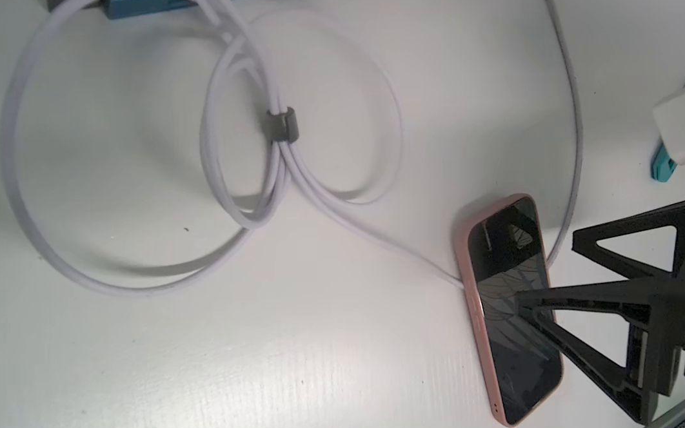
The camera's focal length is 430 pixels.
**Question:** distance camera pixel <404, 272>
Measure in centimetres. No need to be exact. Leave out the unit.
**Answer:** 27

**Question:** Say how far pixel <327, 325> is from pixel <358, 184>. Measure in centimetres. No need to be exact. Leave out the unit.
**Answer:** 8

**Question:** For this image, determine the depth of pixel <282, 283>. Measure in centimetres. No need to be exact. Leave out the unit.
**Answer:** 23

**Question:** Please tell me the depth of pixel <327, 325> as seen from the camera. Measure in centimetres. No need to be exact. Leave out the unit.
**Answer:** 24

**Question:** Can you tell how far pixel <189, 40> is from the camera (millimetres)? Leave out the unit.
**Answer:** 204

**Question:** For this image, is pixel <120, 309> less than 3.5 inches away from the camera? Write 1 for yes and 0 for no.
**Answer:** 0

